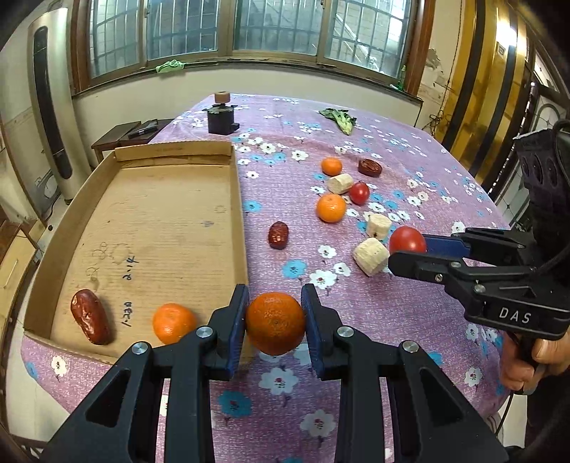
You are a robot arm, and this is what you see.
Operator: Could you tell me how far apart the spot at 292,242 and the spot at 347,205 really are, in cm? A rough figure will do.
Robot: It comes to 11 centimetres.
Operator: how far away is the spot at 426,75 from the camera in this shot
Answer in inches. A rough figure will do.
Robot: Roughly 37 inches.
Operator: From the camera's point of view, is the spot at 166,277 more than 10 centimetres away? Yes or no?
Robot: yes
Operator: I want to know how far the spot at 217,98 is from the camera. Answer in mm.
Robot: Close to 373 millimetres.
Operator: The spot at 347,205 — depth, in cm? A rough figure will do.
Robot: Roughly 29 centimetres.
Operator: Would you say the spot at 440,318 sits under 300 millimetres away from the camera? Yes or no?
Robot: yes
